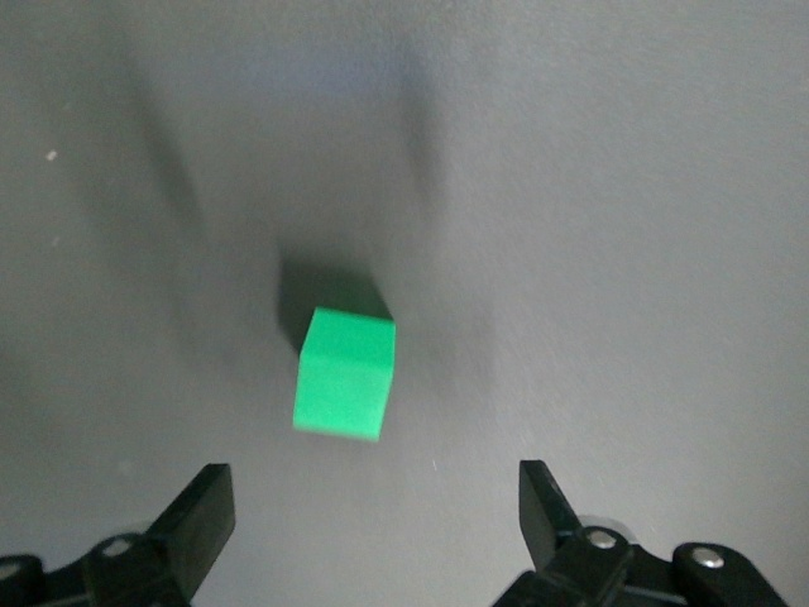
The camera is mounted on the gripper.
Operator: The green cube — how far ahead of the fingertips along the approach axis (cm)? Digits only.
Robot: 2.1
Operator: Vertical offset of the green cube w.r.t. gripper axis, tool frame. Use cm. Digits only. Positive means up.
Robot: 4.4
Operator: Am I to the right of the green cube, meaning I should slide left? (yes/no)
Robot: Yes.
